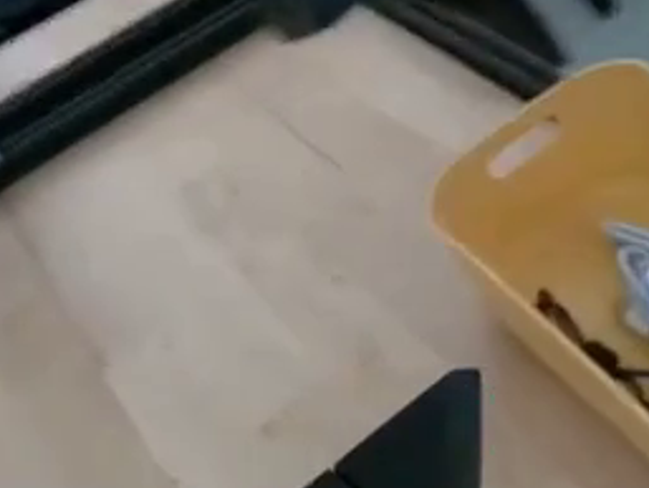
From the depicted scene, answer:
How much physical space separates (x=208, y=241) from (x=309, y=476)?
0.605 ft

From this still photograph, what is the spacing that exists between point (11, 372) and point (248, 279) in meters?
0.14

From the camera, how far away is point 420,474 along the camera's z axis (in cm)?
7.2

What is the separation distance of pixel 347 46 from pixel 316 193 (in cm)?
14.9

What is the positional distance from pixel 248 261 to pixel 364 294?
0.08 m

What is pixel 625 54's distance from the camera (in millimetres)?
1776

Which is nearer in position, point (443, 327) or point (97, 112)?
point (443, 327)

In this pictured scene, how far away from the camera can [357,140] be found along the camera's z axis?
1.800 feet

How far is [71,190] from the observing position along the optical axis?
2.004 feet

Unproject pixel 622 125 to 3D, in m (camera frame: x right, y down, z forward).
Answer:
(0.158, -0.064, 0.415)

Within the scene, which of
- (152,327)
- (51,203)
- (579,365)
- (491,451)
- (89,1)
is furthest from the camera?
(89,1)

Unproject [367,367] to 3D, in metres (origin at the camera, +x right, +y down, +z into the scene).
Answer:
(0.024, 0.064, 0.431)

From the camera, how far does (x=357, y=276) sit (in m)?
0.47

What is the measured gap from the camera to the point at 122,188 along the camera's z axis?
595 millimetres

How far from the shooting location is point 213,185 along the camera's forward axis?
1.859 ft

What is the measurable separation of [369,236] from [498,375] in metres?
0.13

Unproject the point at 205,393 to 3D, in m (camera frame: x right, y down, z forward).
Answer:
(-0.060, 0.079, 0.457)

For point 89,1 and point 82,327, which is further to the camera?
point 89,1

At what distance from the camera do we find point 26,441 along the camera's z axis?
1.570 feet

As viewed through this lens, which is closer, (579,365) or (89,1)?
(579,365)

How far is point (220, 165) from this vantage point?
57.8 centimetres

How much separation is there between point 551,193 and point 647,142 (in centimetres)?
5.9

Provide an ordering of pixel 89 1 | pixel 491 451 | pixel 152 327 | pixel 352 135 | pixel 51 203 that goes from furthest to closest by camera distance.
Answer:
pixel 89 1 → pixel 51 203 → pixel 352 135 → pixel 152 327 → pixel 491 451
